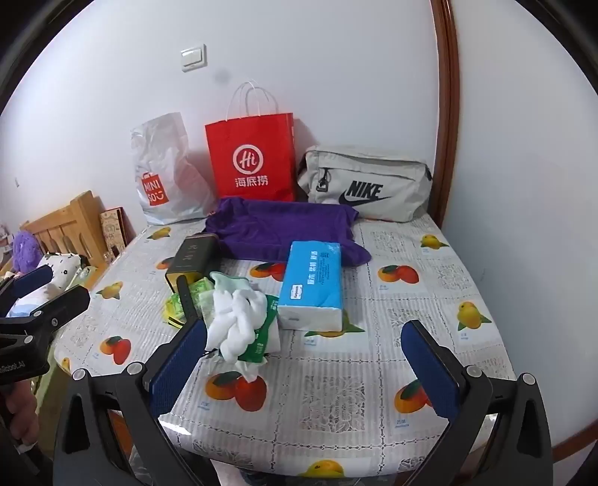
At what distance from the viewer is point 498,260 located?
17.16 inches

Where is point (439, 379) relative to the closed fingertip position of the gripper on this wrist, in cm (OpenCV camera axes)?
(5.0, 1.1, -6.2)

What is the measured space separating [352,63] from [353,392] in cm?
78.3

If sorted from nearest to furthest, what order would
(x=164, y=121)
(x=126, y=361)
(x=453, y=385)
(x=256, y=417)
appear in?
(x=453, y=385)
(x=256, y=417)
(x=126, y=361)
(x=164, y=121)

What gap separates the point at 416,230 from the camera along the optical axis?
54.6cm

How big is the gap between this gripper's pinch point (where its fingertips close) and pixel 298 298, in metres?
0.180

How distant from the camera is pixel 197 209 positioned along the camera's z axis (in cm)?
61.3

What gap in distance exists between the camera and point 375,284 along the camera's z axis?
0.399 meters

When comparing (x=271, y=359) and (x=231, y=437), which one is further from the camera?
(x=271, y=359)

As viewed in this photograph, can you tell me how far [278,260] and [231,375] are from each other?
24.7cm

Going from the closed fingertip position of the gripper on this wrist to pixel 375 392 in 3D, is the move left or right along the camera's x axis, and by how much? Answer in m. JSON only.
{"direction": "right", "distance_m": 0.088}

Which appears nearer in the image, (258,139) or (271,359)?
(271,359)

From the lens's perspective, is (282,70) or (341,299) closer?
(341,299)

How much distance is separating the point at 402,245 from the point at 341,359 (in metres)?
0.317

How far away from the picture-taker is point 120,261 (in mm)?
484

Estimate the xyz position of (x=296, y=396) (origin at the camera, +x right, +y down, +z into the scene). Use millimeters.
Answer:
(-9, 175, 244)

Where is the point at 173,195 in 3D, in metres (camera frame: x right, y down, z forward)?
(-0.358, -0.162, 0.547)

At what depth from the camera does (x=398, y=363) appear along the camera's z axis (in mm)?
270

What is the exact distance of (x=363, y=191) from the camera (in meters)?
0.559

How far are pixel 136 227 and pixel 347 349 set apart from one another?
1001 millimetres

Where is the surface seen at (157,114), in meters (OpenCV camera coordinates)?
(-0.510, -0.486, 0.569)

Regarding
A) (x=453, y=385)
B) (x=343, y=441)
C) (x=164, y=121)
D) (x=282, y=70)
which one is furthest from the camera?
(x=282, y=70)

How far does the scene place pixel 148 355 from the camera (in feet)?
0.914

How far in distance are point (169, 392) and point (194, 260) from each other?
13.60 inches

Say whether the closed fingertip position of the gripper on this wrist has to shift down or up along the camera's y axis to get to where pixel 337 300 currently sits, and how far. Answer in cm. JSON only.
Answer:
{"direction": "down", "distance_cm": 2.6}

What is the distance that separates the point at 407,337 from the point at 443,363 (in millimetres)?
31

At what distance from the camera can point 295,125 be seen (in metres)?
0.624
